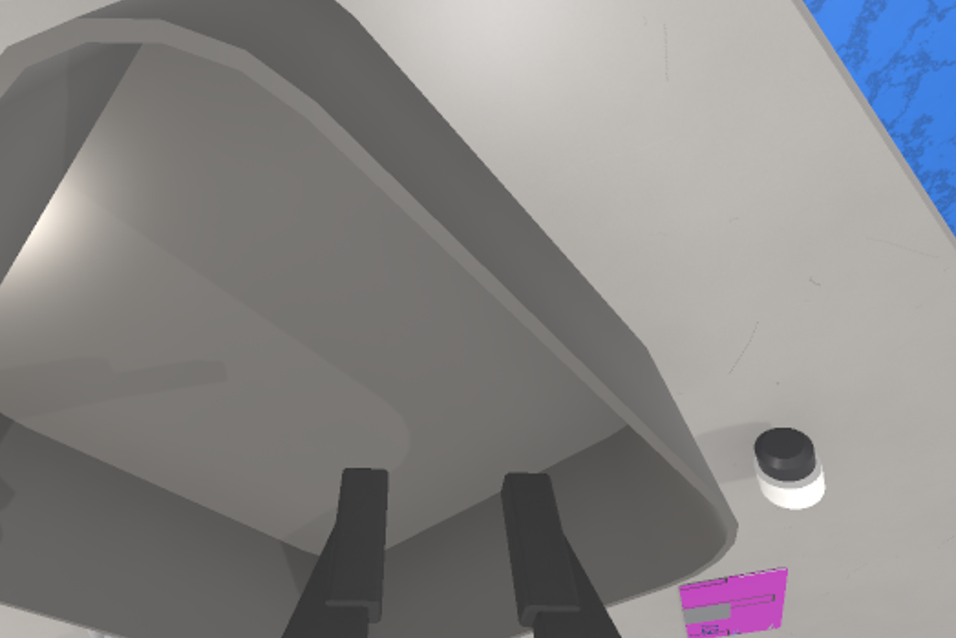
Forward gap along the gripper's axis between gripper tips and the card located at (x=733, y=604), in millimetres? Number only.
67
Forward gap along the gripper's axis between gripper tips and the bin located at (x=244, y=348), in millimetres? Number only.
58
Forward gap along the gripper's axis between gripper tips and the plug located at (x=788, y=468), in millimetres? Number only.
45
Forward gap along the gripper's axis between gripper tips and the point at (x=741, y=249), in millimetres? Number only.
62
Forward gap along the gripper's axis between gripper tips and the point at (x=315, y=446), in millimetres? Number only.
59
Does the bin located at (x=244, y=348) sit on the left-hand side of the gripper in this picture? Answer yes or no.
yes
